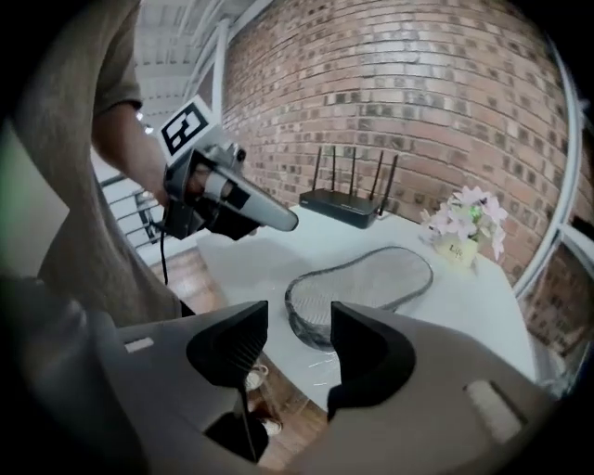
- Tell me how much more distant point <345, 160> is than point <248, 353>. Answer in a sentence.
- I'd say 502 millimeters.
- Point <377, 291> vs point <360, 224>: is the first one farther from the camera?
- No
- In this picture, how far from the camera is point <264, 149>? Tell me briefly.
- Estimated at 907 millimeters.
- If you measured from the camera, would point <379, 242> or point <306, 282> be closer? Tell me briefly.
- Point <306, 282>.
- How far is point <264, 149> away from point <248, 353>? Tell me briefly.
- 1077 millimeters or so.
